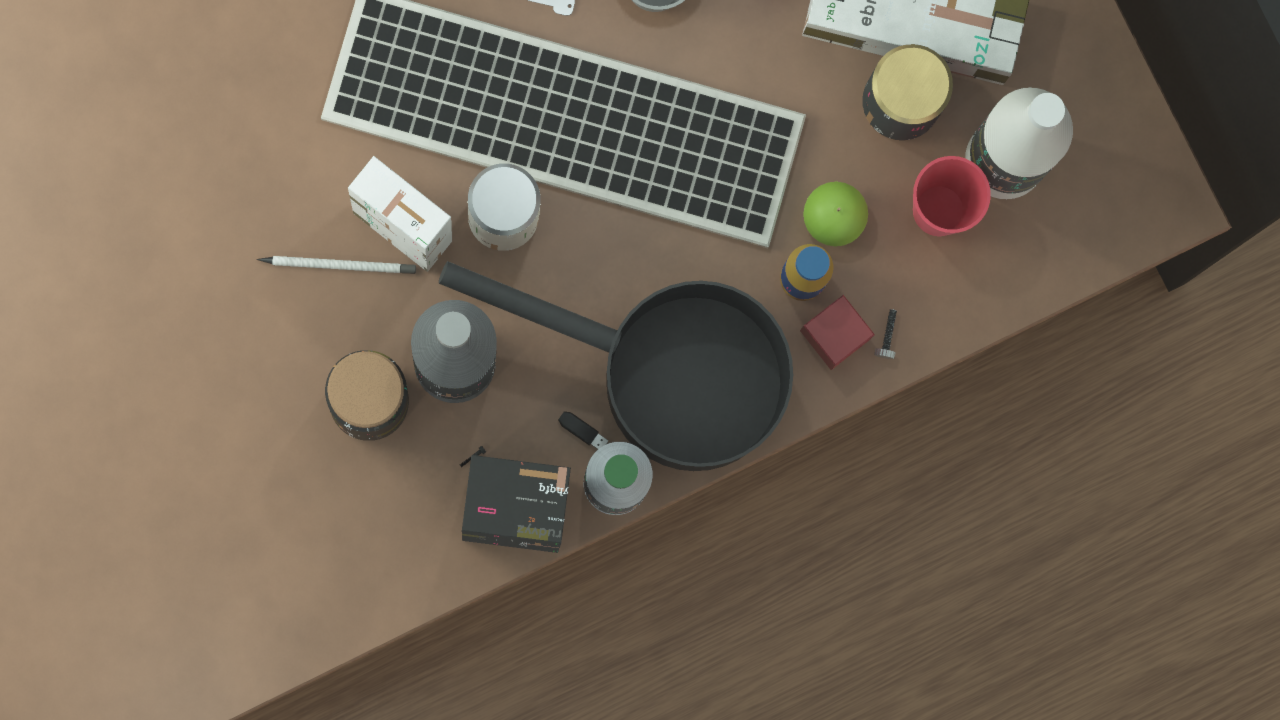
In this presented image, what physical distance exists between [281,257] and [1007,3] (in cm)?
71.3

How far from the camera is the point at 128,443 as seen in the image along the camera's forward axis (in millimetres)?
3997

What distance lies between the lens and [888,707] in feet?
15.175

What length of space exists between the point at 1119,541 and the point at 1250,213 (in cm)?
61.3

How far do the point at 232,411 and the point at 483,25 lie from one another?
1.408ft

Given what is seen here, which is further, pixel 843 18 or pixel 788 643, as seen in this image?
pixel 788 643

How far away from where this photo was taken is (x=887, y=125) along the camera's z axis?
3.989 meters

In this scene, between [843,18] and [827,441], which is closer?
[843,18]

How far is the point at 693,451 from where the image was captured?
401.2cm

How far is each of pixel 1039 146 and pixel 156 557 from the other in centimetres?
89.7

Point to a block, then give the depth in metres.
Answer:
[837,332], 3.985 metres

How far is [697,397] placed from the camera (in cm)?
401.7

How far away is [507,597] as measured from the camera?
4.621 meters

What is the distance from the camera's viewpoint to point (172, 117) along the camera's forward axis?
402.8cm

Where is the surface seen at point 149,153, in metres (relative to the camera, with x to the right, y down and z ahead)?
(-0.457, -0.192, 4.024)

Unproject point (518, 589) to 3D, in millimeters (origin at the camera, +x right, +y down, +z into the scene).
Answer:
(-130, 246, 4622)

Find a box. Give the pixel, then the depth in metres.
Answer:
(400, 214), 3.848 metres

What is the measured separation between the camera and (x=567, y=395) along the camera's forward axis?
401.7 cm
